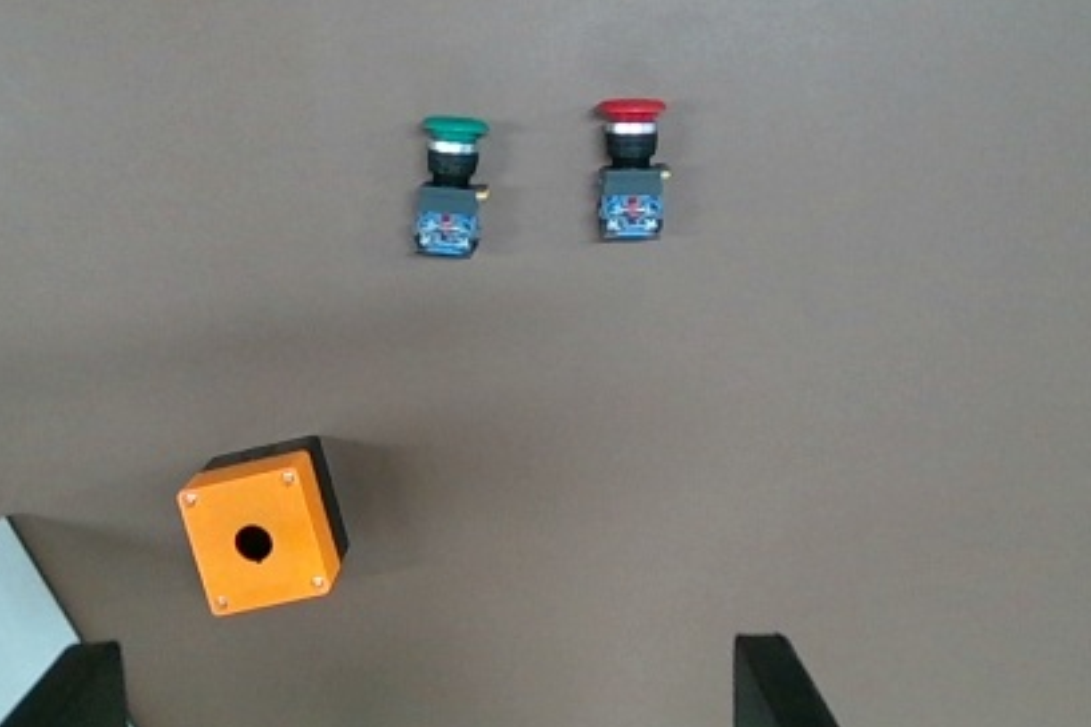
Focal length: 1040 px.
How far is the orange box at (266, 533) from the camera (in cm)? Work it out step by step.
True span ≈ 9.0 cm
Edges: (246, 453), (284, 603)
Span in pixels = √((284 − 246)² + (603 − 453)²) = 155 px
Depth = focal length × true span / span in pixels = 1040 × 9.0 / 155 = 60.4 cm
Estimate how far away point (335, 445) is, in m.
0.64
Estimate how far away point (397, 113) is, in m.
0.61
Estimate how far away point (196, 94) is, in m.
0.61
